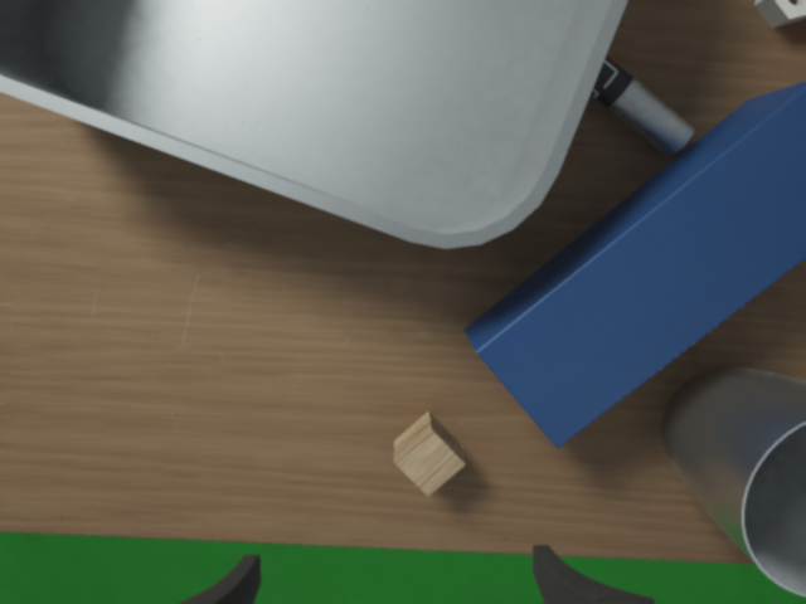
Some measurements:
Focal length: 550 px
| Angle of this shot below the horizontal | 81° |
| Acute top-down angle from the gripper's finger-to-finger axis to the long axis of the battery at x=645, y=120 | 38° |
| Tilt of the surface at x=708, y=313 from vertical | 90° |
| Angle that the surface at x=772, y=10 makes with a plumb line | 1° |
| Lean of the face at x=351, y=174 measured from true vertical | 90° |
